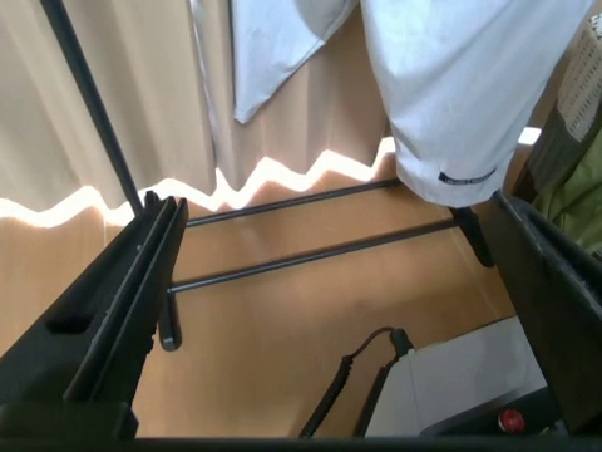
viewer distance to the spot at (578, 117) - 76 cm
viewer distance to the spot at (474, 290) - 93 cm
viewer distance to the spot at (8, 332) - 82 cm
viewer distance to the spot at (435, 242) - 100 cm
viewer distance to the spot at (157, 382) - 79 cm
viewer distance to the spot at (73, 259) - 92 cm
